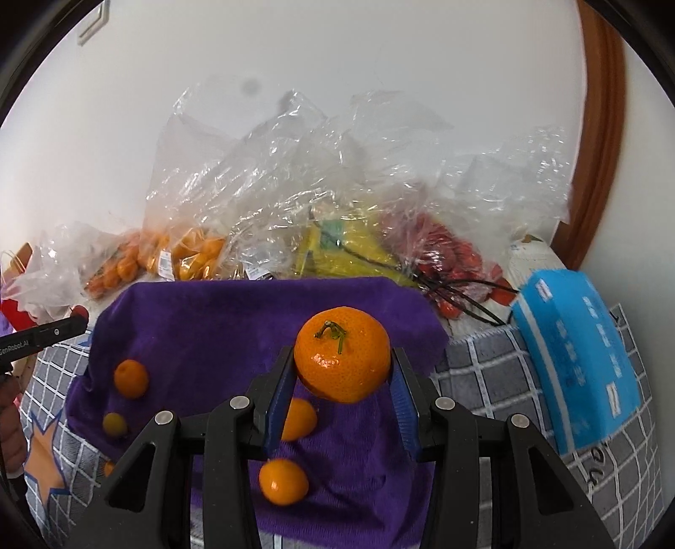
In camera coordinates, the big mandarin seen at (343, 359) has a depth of 97 mm.
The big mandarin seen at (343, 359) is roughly 40 mm across.
